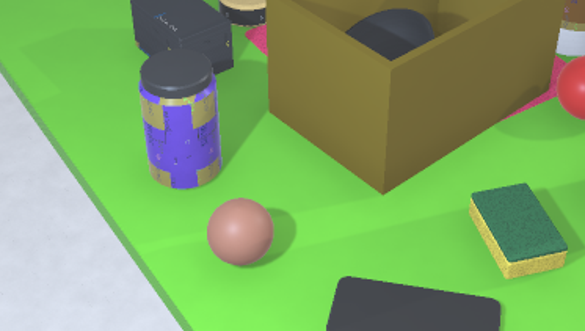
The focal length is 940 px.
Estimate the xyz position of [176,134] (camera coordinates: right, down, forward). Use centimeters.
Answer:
(-12.0, -3.3, 100.1)

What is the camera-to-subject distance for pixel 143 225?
1018 mm

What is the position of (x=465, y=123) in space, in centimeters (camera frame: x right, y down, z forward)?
(20.1, -4.9, 108.7)

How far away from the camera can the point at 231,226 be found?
929mm

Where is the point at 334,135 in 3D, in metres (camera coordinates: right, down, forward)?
(0.048, -0.034, 1.069)

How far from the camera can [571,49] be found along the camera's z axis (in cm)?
124.2

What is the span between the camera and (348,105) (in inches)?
40.18

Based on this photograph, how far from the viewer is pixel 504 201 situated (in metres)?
0.991

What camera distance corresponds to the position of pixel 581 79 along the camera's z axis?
109.6 cm

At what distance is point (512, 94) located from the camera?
1130mm

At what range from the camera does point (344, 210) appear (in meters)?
1.029

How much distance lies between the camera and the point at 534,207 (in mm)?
983
